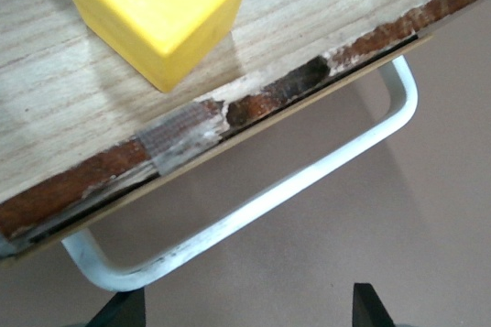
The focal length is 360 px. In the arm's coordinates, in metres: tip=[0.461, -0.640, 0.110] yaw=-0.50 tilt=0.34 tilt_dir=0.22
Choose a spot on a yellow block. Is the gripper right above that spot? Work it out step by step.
Yellow block: pixel (161, 3)
Spot straight below the gripper: (219, 267)
Gap right in the image ~ -0.039 m
Gap up in the image ~ 0.113 m
Image right, in the arm's axes = (cos(yaw), sin(yaw)) = (cos(-0.50), sin(-0.50)) = (0.878, -0.479)
Image up, in the arm's axes = (-sin(yaw), cos(yaw)) = (0.479, 0.878)
Move = gap right * image right + gap up * image up = -0.039 * (0.878, -0.479) + 0.113 * (0.479, 0.878) = (0.020, 0.118) m
Goal = tip + move = (0.461, -0.640) + (0.020, 0.118) = (0.481, -0.522) m
Length of the move = sqrt(0.020**2 + 0.118**2) = 0.120 m
Lined up (within 0.02 m)? 0.120 >= 0.02, so no
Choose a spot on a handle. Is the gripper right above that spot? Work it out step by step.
Handle: pixel (113, 277)
Spot straight below the gripper: (219, 267)
Gap right in the image ~ -0.054 m
Gap up in the image ~ 0.020 m, ignoring height (the point only appears below the landing spot because of the viewpoint)
Image right, in the arm's axes = (cos(yaw), sin(yaw)) = (cos(-0.50), sin(-0.50)) = (0.878, -0.479)
Image up, in the arm's axes = (-sin(yaw), cos(yaw)) = (0.479, 0.878)
Move = gap right * image right + gap up * image up = -0.054 * (0.878, -0.479) + 0.020 * (0.479, 0.878) = (-0.038, 0.043) m
Goal = tip + move = (0.461, -0.640) + (-0.038, 0.043) = (0.423, -0.597) m
Length of the move = sqrt((-0.038)**2 + 0.043**2) = 0.057 m
Lined up (within 0.02 m)? 0.057 >= 0.02, so no
